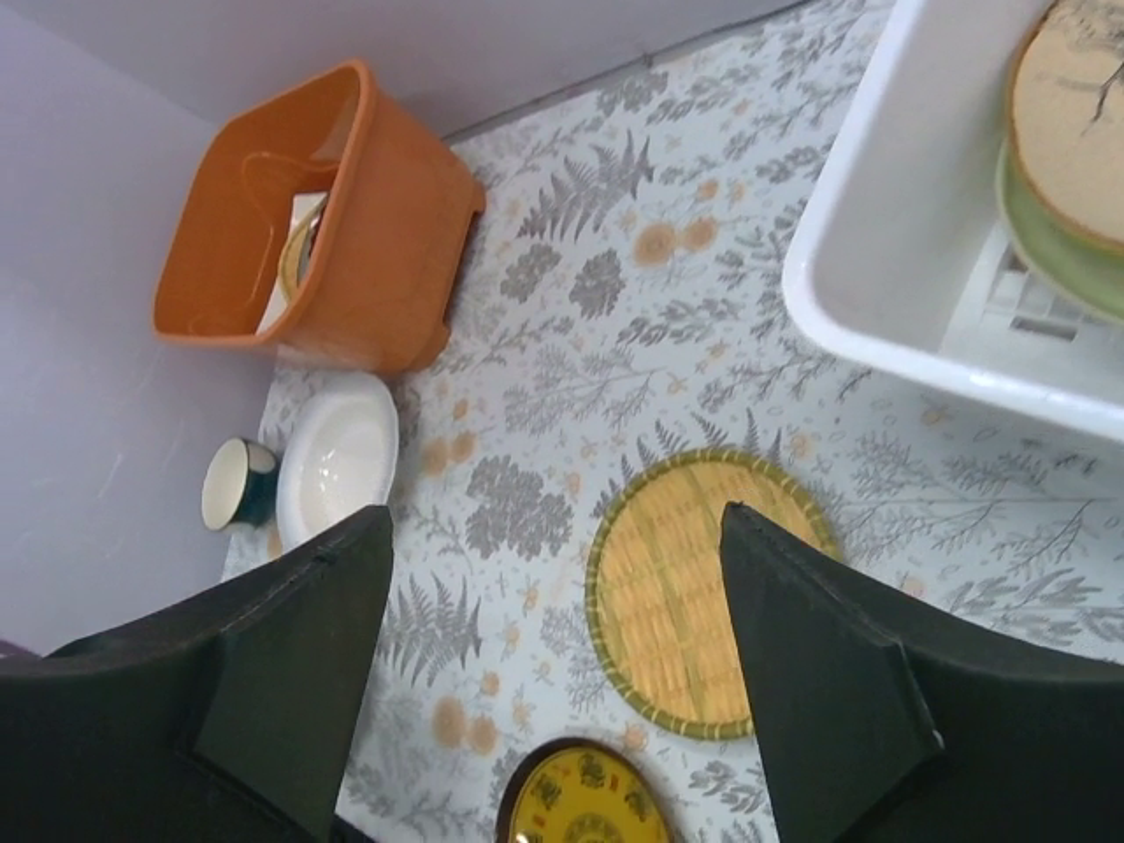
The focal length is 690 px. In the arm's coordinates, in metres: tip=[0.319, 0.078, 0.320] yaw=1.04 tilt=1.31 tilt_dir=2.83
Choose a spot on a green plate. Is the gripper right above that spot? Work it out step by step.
Green plate: pixel (1086, 273)
Where the gripper would land: (916, 623)
Offset right in the image ≈ 0.109 m
Offset up in the image ≈ 0.132 m
Image right, in the arm's axes = (cos(yaw), sin(yaw)) = (cos(1.04), sin(1.04)) = (0.506, 0.862)
Image up, in the arm's axes = (-sin(yaw), cos(yaw)) = (-0.862, 0.506)
Move = offset right × image right + offset up × image up = 0.109 × (0.506, 0.862) + 0.132 × (-0.862, 0.506) = (-0.059, 0.161) m
New position = tip + move = (0.319, 0.078) + (-0.059, 0.161) = (0.260, 0.239) m
Length of the move = √((-0.059)² + 0.161²) = 0.171 m
Lined up (within 0.02 m)? 0.171 ≥ 0.02, so no
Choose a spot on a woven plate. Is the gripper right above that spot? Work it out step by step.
Woven plate: pixel (657, 613)
Where the gripper would land: (916, 623)
Offset right in the image ≈ -0.156 m
Offset up in the image ≈ 0.014 m
Image right, in the arm's axes = (cos(yaw), sin(yaw)) = (cos(1.04), sin(1.04)) = (0.506, 0.862)
Image up, in the arm's axes = (-sin(yaw), cos(yaw)) = (-0.862, 0.506)
Move = offset right × image right + offset up × image up = -0.156 × (0.506, 0.862) + 0.014 × (-0.862, 0.506) = (-0.091, -0.127) m
New position = tip + move = (0.319, 0.078) + (-0.091, -0.127) = (0.228, -0.049) m
Length of the move = √((-0.091)² + (-0.127)²) = 0.156 m
Lined up (within 0.02 m)? 0.156 ≥ 0.02, so no
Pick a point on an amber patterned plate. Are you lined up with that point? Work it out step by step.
Amber patterned plate: pixel (575, 791)
Where the gripper would land: (916, 623)
Offset right in the image ≈ -0.234 m
Offset up in the image ≈ -0.100 m
Image right, in the arm's axes = (cos(yaw), sin(yaw)) = (cos(1.04), sin(1.04)) = (0.506, 0.862)
Image up, in the arm's axes = (-sin(yaw), cos(yaw)) = (-0.862, 0.506)
Move = offset right × image right + offset up × image up = -0.234 × (0.506, 0.862) + (-0.100) × (-0.862, 0.506) = (-0.032, -0.252) m
New position = tip + move = (0.319, 0.078) + (-0.032, -0.252) = (0.287, -0.174) m
Length of the move = √((-0.032)² + (-0.252)²) = 0.254 m
Lined up (within 0.02 m)? 0.254 ≥ 0.02, so no
